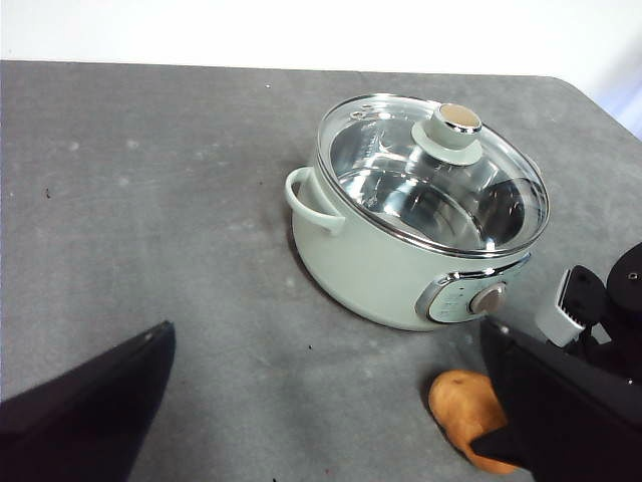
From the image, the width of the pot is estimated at 8.3 inches.
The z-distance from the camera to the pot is 15.6 inches.
